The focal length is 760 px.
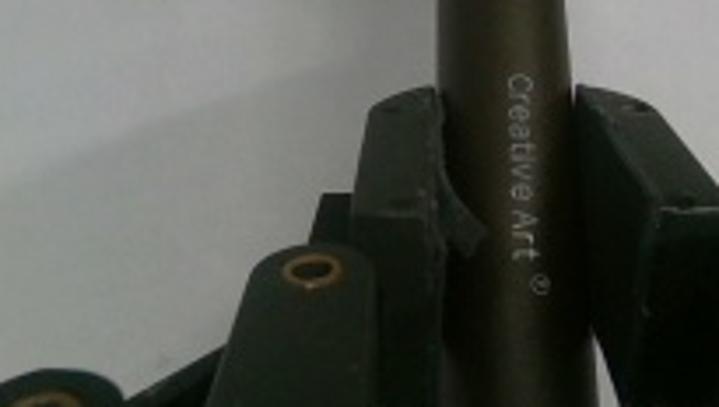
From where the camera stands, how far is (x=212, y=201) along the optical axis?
0.13 metres

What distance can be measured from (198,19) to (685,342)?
4.16 inches

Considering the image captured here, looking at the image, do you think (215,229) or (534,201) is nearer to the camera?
(534,201)

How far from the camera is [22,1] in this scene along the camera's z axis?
14.1cm

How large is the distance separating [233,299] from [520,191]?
62 millimetres

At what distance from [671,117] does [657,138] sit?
0.08 metres

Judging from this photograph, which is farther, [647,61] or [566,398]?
[647,61]

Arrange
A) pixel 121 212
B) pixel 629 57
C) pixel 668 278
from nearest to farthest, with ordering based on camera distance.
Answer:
pixel 668 278 < pixel 121 212 < pixel 629 57

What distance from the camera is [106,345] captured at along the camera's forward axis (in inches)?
4.92

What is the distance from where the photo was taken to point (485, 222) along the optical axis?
84 mm

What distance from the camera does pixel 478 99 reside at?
8.8 centimetres

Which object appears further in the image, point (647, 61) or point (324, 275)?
point (647, 61)

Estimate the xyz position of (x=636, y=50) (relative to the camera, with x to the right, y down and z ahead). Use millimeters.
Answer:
(60, -33, 157)

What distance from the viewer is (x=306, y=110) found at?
0.14m

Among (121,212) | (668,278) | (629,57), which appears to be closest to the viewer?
(668,278)

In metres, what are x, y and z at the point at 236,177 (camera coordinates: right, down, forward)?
(-0.021, -0.005, 0.136)

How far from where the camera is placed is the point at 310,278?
73 millimetres

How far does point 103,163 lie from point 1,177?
1.6cm

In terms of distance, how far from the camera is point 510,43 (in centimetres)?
8.8

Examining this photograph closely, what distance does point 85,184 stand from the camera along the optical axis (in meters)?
0.13

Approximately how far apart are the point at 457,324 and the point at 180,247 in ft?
0.20

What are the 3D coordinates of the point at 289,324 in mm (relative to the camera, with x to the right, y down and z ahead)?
(-6, 10, 66)

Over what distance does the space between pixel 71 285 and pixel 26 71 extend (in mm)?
39
